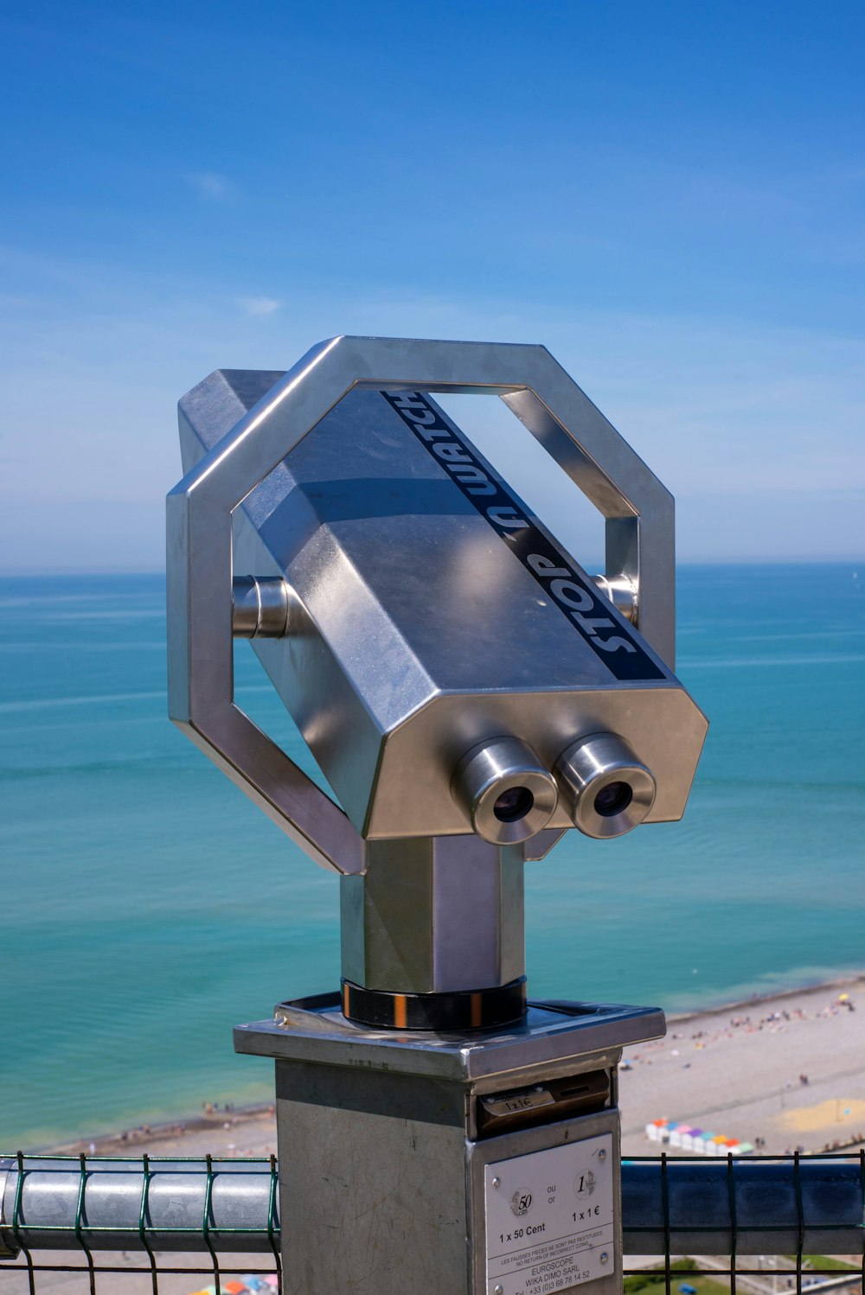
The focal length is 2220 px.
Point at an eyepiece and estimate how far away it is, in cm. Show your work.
Location: (504, 790)
Opposite edges: (476, 746), (534, 834)
Span in pixels = √((534 − 476)² + (834 − 746)²) = 105 px
Actual span ≈ 6.4 cm
Depth = focal length × actual span / span in pixels = 2220 × 6.4 / 105 = 135.3 cm
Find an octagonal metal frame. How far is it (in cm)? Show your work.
Location: (268, 449)
Opposite edges: (171, 686), (583, 395)
Span in pixels = √((583 − 171)² + (686 − 395)²) = 504 px
Actual span ≈ 33.2 cm
Depth = focal length × actual span / span in pixels = 2220 × 33.2 / 504 = 146.2 cm
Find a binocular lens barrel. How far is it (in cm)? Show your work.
Location: (604, 785)
Opposite edges: (579, 740), (630, 830)
Span in pixels = √((630 − 579)² + (830 − 740)²) = 103 px
Actual span ≈ 6.4 cm
Depth = focal length × actual span / span in pixels = 2220 × 6.4 / 103 = 137.9 cm
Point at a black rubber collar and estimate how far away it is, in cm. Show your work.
Location: (435, 1008)
Opposite edges: (342, 1008), (525, 1006)
Span in pixels = √((525 − 342)² + (1008 − 1006)²) = 183 px
Actual span ≈ 12.2 cm
Depth = focal length × actual span / span in pixels = 2220 × 12.2 / 183 = 148.0 cm
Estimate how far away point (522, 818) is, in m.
1.36
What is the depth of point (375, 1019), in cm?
149.8
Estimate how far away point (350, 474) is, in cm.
158.3
